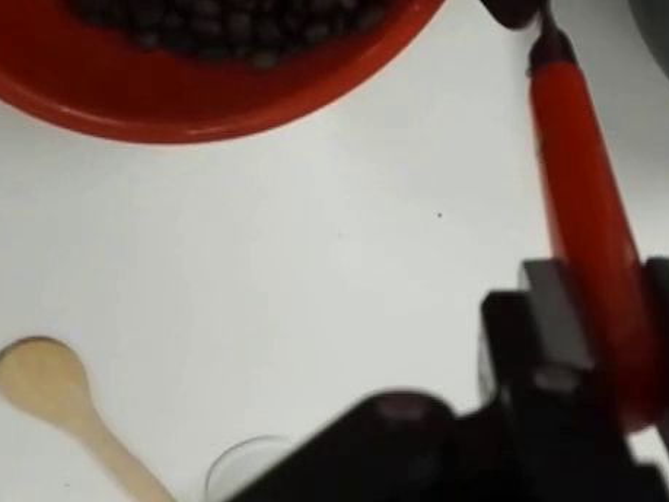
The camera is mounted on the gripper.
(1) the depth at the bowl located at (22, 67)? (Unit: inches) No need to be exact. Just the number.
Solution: 11
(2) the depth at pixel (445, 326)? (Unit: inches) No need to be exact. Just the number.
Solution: 18
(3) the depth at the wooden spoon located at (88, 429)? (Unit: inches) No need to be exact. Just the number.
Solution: 17
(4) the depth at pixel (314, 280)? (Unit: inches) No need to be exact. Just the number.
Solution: 17
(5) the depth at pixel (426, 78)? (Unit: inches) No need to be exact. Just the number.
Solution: 15
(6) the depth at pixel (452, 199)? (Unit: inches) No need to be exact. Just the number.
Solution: 16
